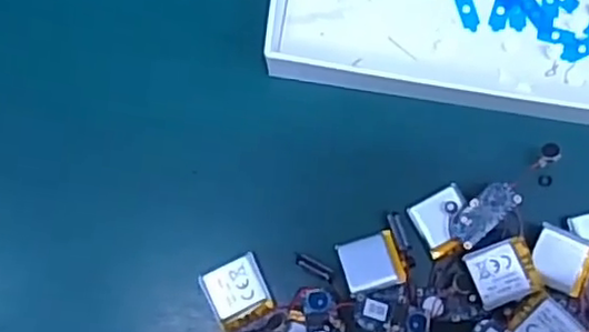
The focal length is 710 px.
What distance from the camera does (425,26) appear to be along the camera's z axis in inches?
11.07

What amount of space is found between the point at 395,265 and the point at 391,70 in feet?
0.252

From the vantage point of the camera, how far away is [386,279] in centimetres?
25.7

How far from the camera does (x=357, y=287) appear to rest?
257 mm

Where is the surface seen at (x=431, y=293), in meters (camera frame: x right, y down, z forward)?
(0.052, 0.047, 0.261)

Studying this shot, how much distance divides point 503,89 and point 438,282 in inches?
3.18

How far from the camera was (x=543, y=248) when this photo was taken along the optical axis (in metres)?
0.256

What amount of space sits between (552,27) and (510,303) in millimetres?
111

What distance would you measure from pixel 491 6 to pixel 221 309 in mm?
159

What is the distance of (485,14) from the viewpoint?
0.281 meters

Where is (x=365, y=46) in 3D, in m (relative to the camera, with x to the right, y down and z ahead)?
(0.029, -0.047, 0.279)

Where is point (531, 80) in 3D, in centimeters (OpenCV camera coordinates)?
(9.5, -3.4, 27.6)

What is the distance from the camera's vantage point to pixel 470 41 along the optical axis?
0.280 m

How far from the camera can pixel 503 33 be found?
28.0 centimetres

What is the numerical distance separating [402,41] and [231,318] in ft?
0.412

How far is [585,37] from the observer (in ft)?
0.914

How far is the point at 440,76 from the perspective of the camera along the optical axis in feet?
0.910

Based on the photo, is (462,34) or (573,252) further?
(462,34)

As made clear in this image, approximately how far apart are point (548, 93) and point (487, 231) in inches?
2.47
